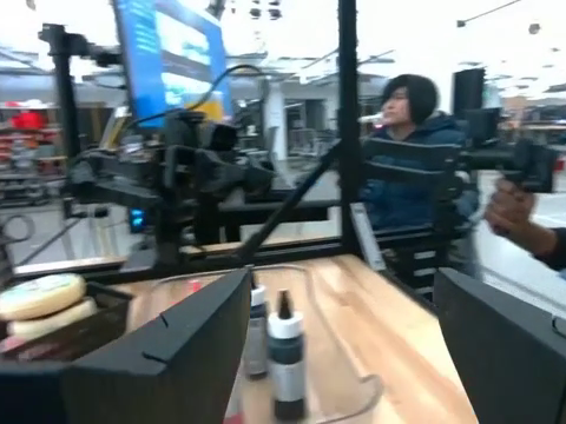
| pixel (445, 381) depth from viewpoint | 38.4 cm. |
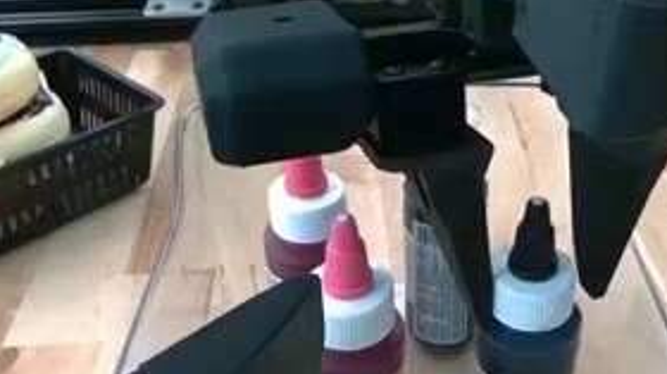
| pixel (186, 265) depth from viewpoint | 40.4 cm. |
